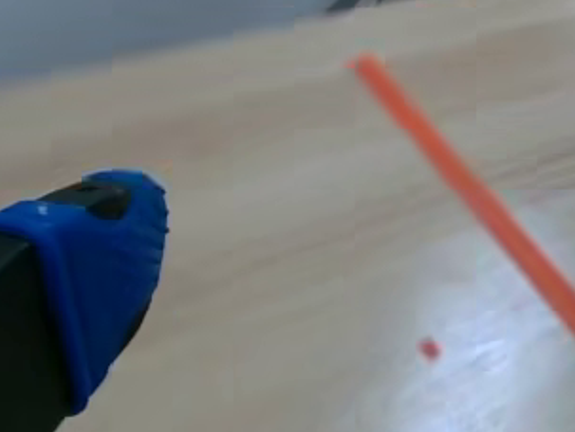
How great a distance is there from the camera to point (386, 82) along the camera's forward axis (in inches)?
20.94

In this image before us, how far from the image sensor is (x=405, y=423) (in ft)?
1.16

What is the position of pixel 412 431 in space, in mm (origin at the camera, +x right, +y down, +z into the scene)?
(59, 101, 352)

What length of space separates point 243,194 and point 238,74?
11.9 cm

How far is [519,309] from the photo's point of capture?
397mm

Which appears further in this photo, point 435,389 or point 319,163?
point 319,163

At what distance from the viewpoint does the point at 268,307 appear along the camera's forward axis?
0.40 metres

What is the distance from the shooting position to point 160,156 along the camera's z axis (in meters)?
0.48

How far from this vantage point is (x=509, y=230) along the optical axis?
0.43m

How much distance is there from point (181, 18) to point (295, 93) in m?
0.87

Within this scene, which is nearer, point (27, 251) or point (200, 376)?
point (27, 251)

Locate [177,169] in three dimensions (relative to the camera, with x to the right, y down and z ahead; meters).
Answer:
(-0.067, -0.029, 0.470)

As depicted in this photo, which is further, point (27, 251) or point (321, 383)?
point (321, 383)

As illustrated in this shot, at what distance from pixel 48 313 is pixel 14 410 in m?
0.01

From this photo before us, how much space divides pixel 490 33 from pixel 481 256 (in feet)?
0.77

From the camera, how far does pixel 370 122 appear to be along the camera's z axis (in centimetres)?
50.2

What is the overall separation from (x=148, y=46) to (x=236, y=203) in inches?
36.43

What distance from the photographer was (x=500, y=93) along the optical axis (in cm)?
52.4

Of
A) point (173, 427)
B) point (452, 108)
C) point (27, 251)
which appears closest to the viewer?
point (27, 251)

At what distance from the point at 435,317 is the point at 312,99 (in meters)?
0.19

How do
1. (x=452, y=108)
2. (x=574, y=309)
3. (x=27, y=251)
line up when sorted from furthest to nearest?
(x=452, y=108) > (x=574, y=309) > (x=27, y=251)

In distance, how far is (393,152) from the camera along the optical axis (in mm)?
481

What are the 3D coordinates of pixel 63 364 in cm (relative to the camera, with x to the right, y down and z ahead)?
(-2.9, 1.9, 10.2)
